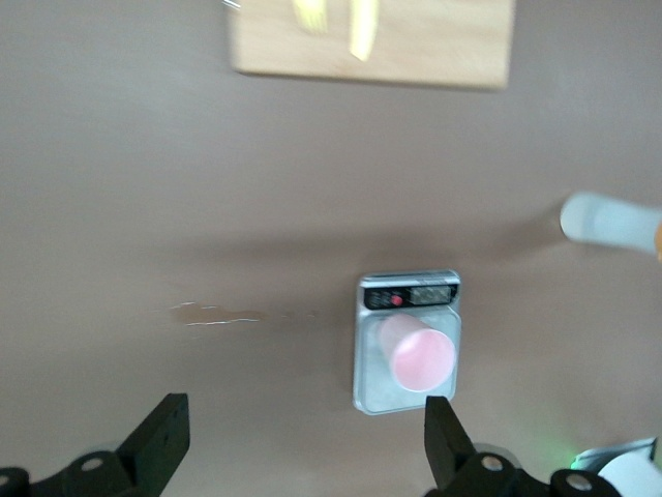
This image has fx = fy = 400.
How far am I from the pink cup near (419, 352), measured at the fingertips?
30.8 centimetres.

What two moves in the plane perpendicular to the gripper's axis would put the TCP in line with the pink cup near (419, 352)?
Right by 10.5 centimetres / down by 7.4 centimetres.

